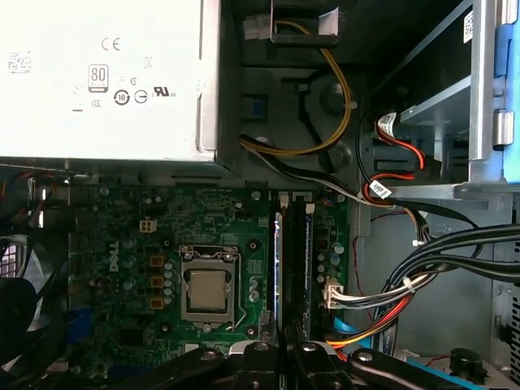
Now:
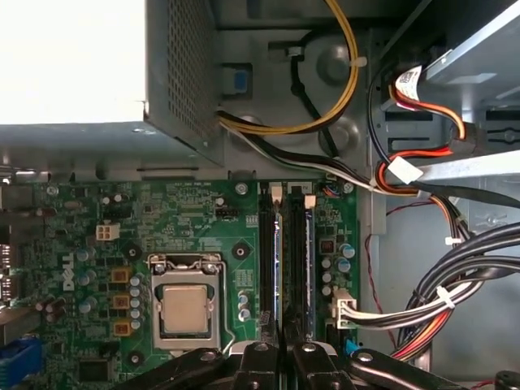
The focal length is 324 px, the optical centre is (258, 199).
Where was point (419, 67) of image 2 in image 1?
[394, 113]
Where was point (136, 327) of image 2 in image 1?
[168, 303]
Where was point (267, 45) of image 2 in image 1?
[280, 80]
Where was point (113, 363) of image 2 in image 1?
[147, 331]
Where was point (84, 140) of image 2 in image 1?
[162, 165]
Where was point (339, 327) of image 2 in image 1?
[329, 307]
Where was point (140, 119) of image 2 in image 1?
[211, 161]
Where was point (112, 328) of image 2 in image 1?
[148, 303]
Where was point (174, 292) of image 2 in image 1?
[199, 276]
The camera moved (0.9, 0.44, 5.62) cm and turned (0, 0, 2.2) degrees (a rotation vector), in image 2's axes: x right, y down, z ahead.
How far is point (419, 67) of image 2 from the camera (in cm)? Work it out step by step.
Same point in image 1: (394, 113)
Lens distortion: small
With the camera's turn undone = (394, 113) rotated by (0, 0, -2.2) degrees = (391, 108)
Parallax in y = 108 − 67 = 41 px
Pixels from centre = 108 − 199 = -91 px
Depth = (focal length × move down − pixels from centre × move ahead) ÷ parallax = (324 × 0.44 − (-91) × 5.62) ÷ 41 = (142.56 − (-511.42)) ÷ 41 = 653.98 ÷ 41 = 16.0 cm
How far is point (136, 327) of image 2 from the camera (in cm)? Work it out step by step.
Same point in image 1: (168, 303)
Lens distortion: small
With the camera's turn undone = (168, 303) rotated by (0, 0, -2.2) degrees = (172, 306)
Parallax in x = 172 − 136 = 36 px
Pixels from centre = 172 − 258 = -86 px
Depth = (focal length × move right − pixels from centre × move ahead) ÷ parallax = (324 × 0.9 − (-86) × 5.62) ÷ 36 = (291.6 − (-483.32)) ÷ 36 = 774.92 ÷ 36 = 21.5 cm
